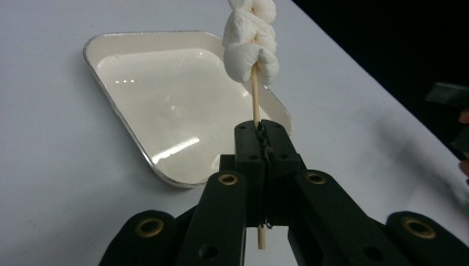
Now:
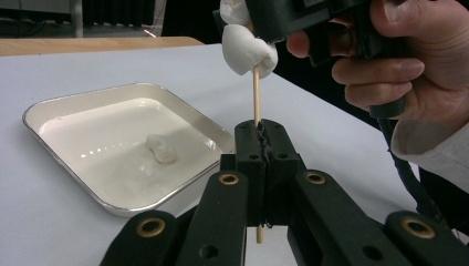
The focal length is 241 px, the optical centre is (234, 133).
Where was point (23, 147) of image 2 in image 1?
[80, 83]
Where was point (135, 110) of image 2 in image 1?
[193, 62]
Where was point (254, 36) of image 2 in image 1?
moved
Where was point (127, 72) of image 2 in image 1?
[188, 14]
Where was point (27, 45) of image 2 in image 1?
out of view
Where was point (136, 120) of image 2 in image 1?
[194, 74]
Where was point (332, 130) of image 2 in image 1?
[391, 128]
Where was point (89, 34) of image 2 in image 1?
out of view
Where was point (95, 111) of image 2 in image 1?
[153, 55]
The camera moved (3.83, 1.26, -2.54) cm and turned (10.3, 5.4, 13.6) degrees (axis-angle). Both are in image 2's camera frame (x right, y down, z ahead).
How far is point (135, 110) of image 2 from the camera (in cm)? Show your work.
In image 1: (193, 62)
Lens distortion: small
With the camera's turn undone = (193, 62) rotated by (-10.3, -5.4, -13.6) degrees = (161, 120)
Parallax in x = 161 − 135 = 26 px
Pixels from centre = 161 − 234 = -73 px
Depth = (focal length × move right − pixels from centre × move ahead) / parallax = (241 × 3.83 − (-73) × (-2.54)) / 26 = (923.03 − 185.42) / 26 = 737.61 / 26 = 28.4 cm
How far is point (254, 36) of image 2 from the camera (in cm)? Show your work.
In image 1: it moved, so can't triangulate
Estimated depth ≈ 9.9 cm
